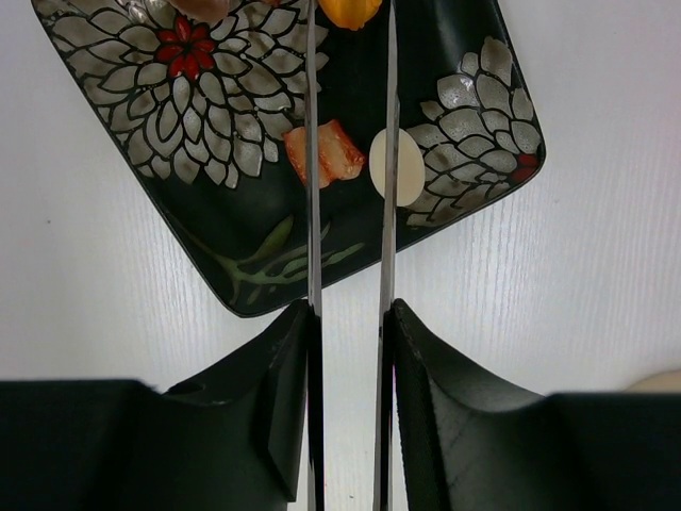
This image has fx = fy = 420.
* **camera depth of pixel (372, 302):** 259 mm
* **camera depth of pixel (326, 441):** 289 mm
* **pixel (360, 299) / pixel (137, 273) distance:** 137 mm
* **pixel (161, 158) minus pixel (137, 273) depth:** -37 mm
